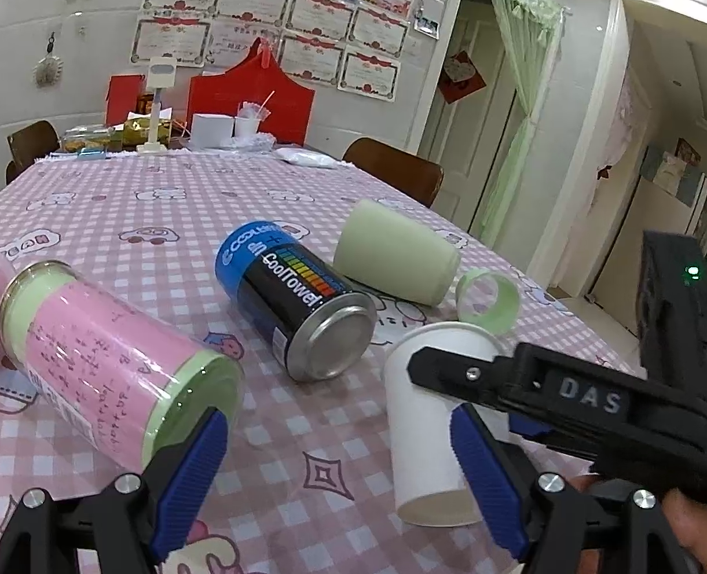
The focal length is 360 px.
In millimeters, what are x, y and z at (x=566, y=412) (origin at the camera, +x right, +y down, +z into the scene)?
(68, 38, 93)

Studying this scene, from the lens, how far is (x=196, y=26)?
0.92 meters

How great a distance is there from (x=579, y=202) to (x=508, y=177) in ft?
1.69

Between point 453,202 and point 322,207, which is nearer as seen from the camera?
point 322,207

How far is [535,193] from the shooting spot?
2039 mm

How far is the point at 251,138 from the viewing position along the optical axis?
83.7cm

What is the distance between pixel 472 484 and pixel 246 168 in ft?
2.33

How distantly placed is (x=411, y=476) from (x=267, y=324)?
0.385ft

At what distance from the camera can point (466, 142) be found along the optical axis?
2.21m

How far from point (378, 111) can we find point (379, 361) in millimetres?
1464

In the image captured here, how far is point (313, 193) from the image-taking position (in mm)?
606

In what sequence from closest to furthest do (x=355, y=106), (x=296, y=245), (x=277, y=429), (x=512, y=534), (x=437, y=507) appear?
1. (x=512, y=534)
2. (x=437, y=507)
3. (x=277, y=429)
4. (x=296, y=245)
5. (x=355, y=106)

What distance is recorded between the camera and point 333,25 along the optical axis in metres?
1.14

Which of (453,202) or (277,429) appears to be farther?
(453,202)

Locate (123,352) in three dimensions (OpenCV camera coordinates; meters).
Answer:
(-0.085, 0.023, 0.111)

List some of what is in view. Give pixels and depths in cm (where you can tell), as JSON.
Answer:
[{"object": "green ring lid", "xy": [488, 301]}, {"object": "pink checked tablecloth", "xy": [114, 220], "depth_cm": 34.9}, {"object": "pale green cup", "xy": [392, 260], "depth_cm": 30.8}, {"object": "white paper cup", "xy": [421, 422], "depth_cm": 14.5}]

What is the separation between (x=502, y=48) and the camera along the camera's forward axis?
1.84 meters

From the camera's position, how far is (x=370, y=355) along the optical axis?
25.6 centimetres
